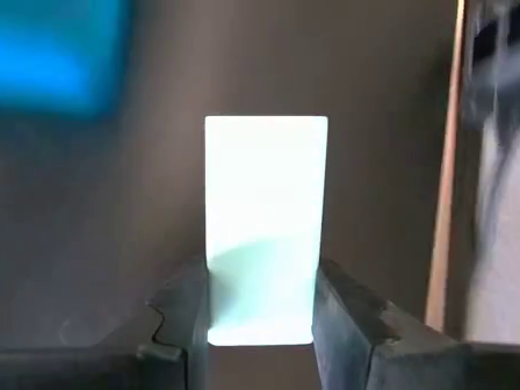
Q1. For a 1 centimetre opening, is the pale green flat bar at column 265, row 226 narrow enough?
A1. No.

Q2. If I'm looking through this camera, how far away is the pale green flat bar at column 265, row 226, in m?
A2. The pale green flat bar at column 265, row 226 is at a depth of 0.092 metres.

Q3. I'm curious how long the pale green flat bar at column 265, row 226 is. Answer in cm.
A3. The span of the pale green flat bar at column 265, row 226 along its longest direction is 5.7 centimetres.

